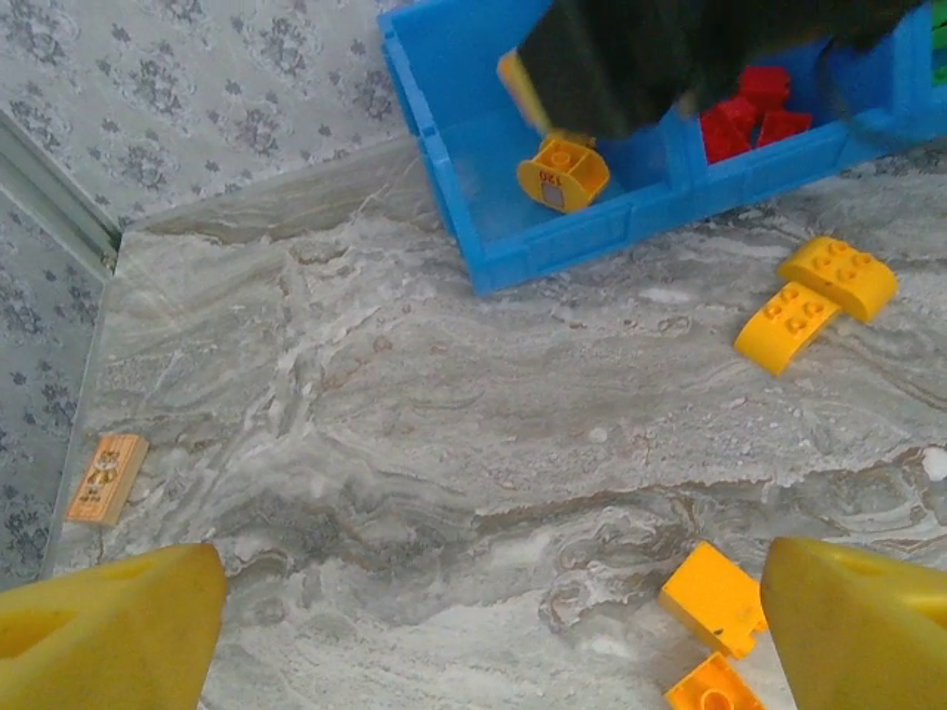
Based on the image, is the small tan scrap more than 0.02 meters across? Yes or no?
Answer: yes
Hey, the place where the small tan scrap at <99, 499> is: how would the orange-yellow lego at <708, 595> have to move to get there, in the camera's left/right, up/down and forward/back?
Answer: left 0.352 meters, then up 0.016 meters, then forward 0.112 meters
